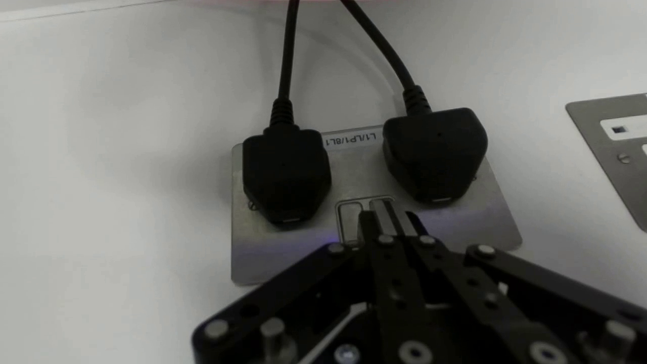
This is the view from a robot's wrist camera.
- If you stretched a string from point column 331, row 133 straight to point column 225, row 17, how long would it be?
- About 14.6 centimeters.
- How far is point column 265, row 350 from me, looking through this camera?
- About 8.6 centimeters.
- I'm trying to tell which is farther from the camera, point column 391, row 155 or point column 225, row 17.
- Point column 225, row 17.
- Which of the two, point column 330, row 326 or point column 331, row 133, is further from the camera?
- Point column 331, row 133.
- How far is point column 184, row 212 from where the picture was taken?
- About 19.7 centimeters.
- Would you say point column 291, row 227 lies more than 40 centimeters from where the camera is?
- No.
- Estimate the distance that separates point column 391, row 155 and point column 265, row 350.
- About 12.1 centimeters.
